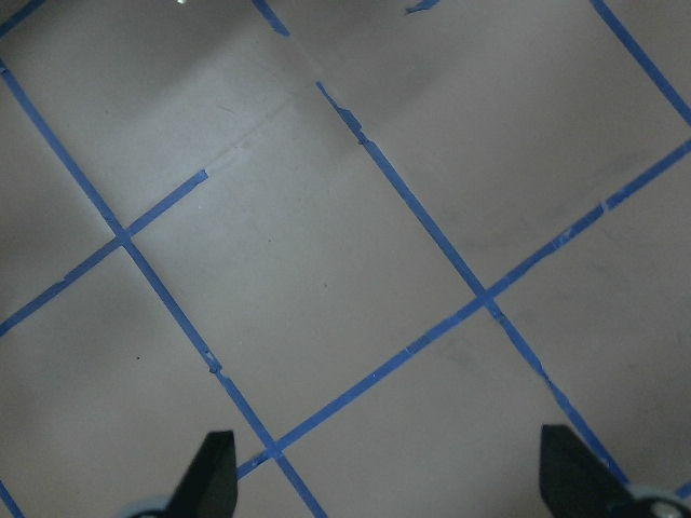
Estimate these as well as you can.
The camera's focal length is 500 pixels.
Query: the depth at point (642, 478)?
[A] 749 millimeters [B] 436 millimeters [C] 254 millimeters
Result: [B] 436 millimeters
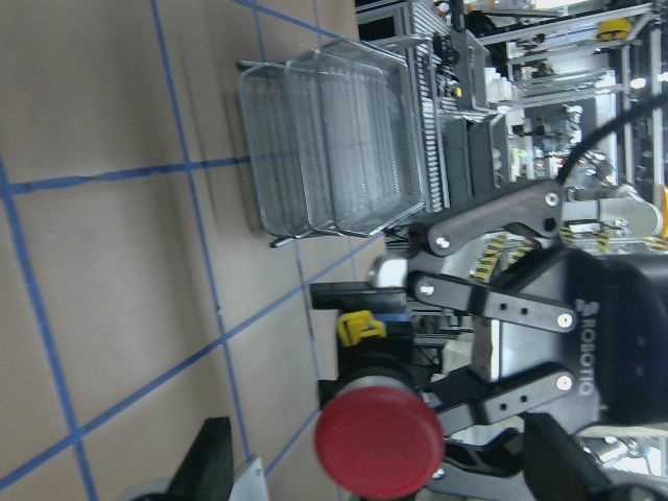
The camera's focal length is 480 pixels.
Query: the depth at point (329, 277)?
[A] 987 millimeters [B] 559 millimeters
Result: [A] 987 millimeters
